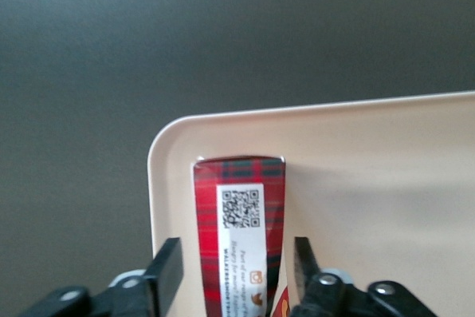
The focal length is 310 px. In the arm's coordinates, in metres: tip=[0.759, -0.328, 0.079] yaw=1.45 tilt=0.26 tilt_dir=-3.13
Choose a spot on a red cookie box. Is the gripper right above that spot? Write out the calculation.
Red cookie box: pixel (239, 239)
Spot straight below the gripper: (234, 247)
Error right in the image ≈ 0.006 m
Error up in the image ≈ 0.011 m
Image right, in the arm's axes = (cos(yaw), sin(yaw)) = (cos(1.45), sin(1.45)) = (0.121, 0.993)
Image up, in the arm's axes = (-sin(yaw), cos(yaw)) = (-0.993, 0.121)
Move = error right * image right + error up * image up = 0.006 * (0.121, 0.993) + 0.011 * (-0.993, 0.121) = (-0.010, 0.007) m
Goal = tip + move = (0.759, -0.328) + (-0.010, 0.007) = (0.749, -0.321) m
Length of the move = sqrt((-0.010)^2 + 0.007^2) = 0.012 m
Lined up (within 0.02 m)? 0.012 < 0.02, so yes
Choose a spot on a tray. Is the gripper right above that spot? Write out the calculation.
Tray: pixel (382, 184)
Spot straight below the gripper: (234, 247)
Error right in the image ≈ 0.103 m
Error up in the image ≈ 0.031 m
Image right, in the arm's axes = (cos(yaw), sin(yaw)) = (cos(1.45), sin(1.45)) = (0.121, 0.993)
Image up, in the arm's axes = (-sin(yaw), cos(yaw)) = (-0.993, 0.121)
Move = error right * image right + error up * image up = 0.103 * (0.121, 0.993) + 0.031 * (-0.993, 0.121) = (-0.018, 0.106) m
Goal = tip + move = (0.759, -0.328) + (-0.018, 0.106) = (0.741, -0.222) m
Length of the move = sqrt((-0.018)^2 + 0.106^2) = 0.108 m
Lined up (within 0.02 m)? 0.108 >= 0.02, so no
